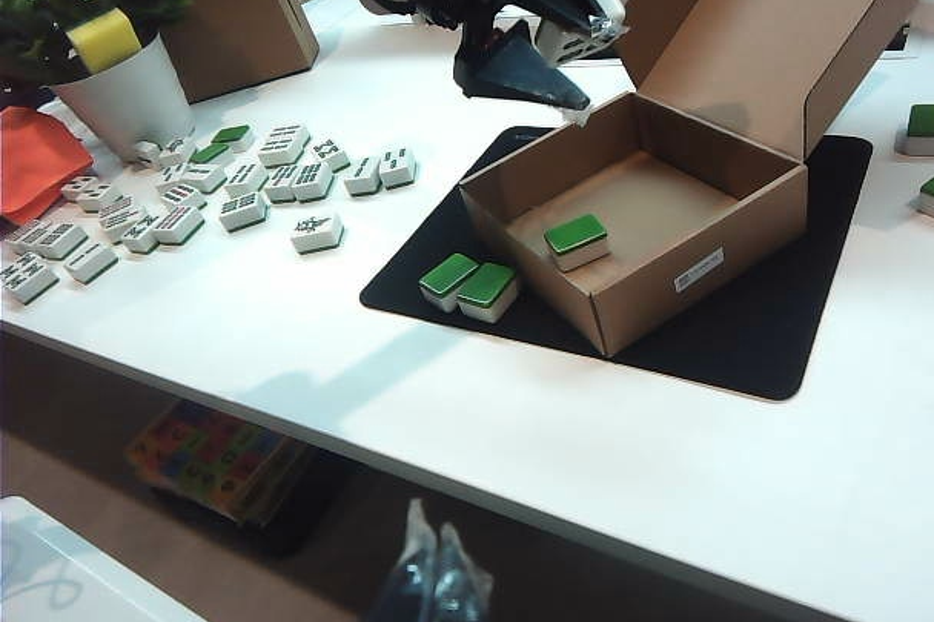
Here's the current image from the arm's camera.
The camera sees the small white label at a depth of 485 millimetres.
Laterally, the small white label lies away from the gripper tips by 150 millimetres right.
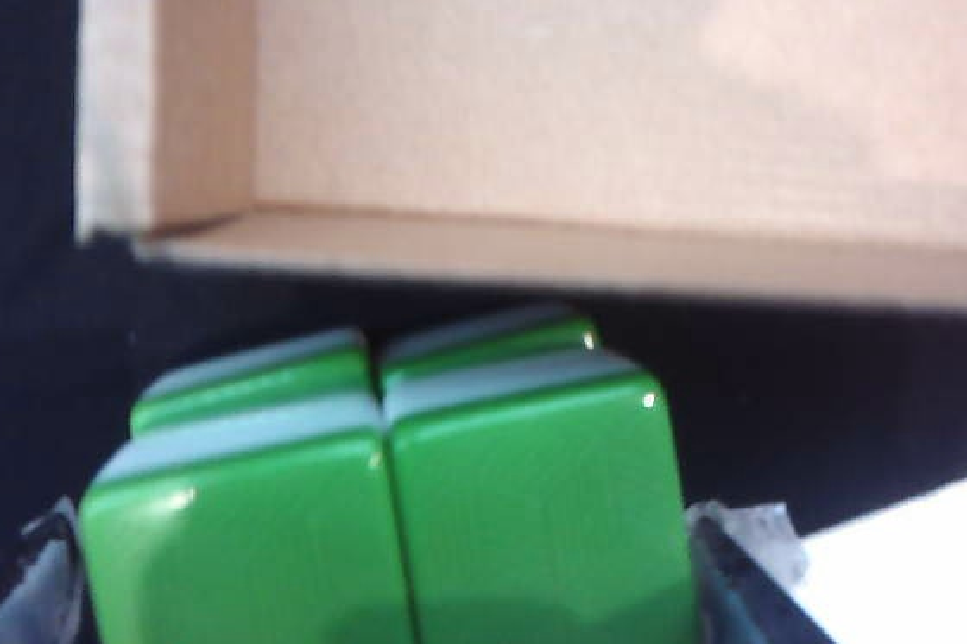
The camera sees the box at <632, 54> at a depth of 132 millimetres.
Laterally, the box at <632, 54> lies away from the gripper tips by 38 millimetres right.
